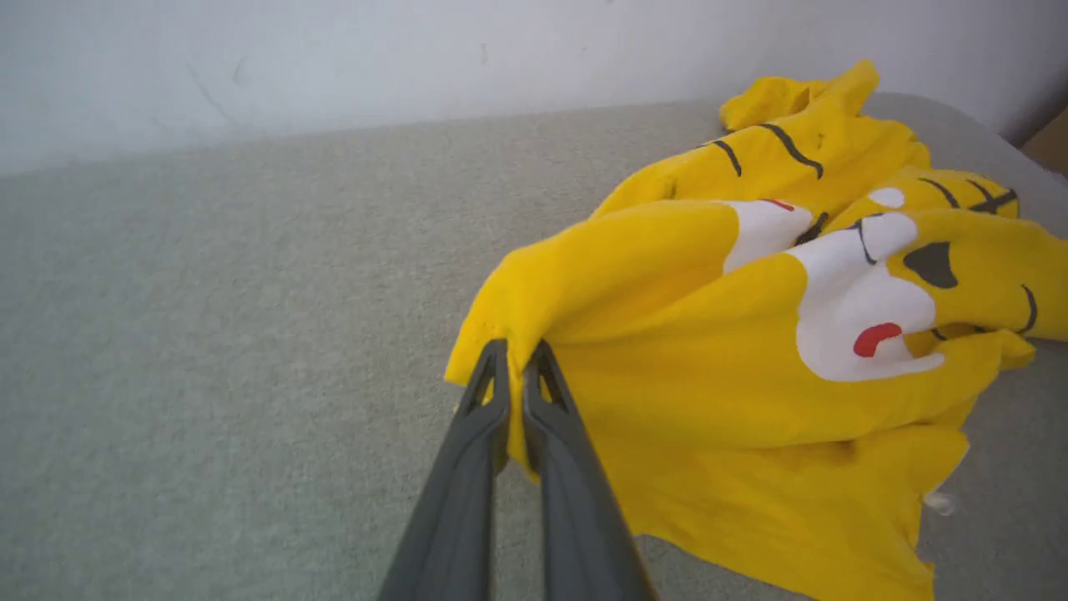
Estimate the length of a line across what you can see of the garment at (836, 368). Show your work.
Real size ≈ 18.3 cm
Edges: (618, 188), (955, 466)
Size in pixels = √((955 − 618)² + (466 − 188)²) = 437 px
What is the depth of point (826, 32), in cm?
47.2
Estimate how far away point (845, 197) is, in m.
0.247
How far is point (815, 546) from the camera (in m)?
0.148
